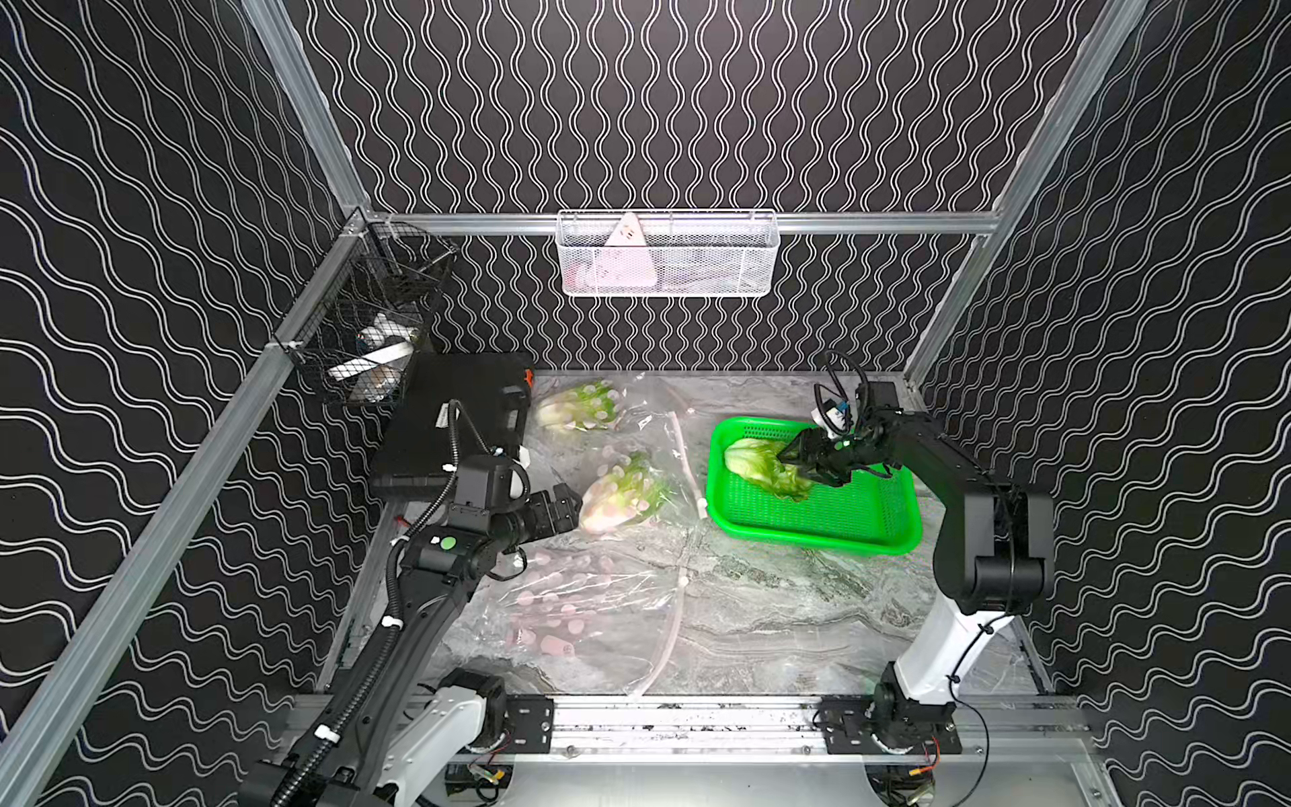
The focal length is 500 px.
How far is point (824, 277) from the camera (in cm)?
107.2
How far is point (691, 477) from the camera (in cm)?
94.8
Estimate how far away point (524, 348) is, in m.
1.221
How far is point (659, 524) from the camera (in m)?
0.904
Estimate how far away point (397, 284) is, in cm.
95.7
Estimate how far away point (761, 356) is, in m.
1.240
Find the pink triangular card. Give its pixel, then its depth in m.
(613, 268), 0.893 m
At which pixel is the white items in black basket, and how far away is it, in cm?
(378, 364), 73.7 cm
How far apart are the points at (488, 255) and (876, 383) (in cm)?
78.8
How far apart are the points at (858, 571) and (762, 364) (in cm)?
55.6
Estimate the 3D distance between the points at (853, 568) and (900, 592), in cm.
8.4
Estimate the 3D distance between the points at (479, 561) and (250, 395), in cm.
40.5
